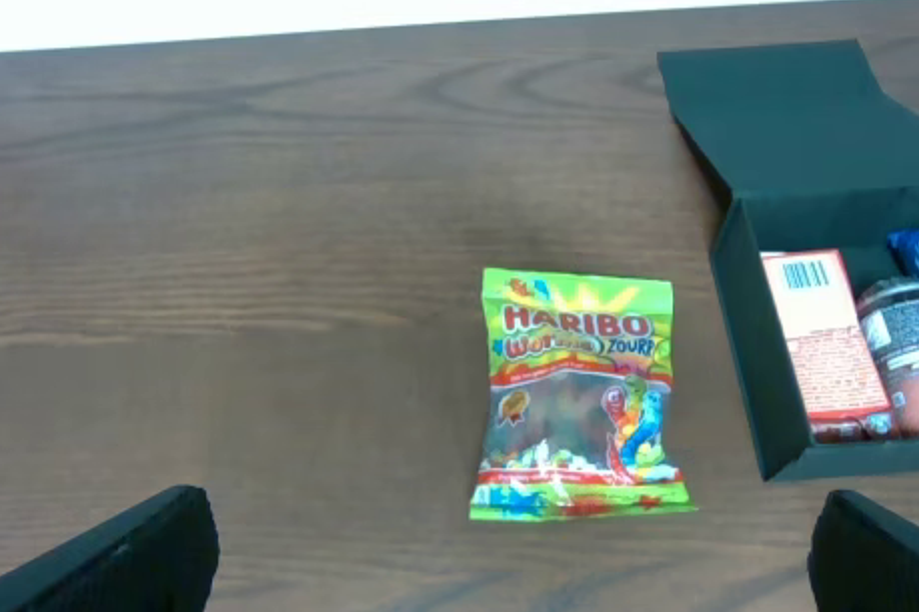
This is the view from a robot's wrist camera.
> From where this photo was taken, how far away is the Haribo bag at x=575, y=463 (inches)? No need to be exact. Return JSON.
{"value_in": 16}
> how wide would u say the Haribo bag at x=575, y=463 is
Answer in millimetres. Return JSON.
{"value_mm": 122}
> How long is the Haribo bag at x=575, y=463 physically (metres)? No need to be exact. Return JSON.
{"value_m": 0.17}
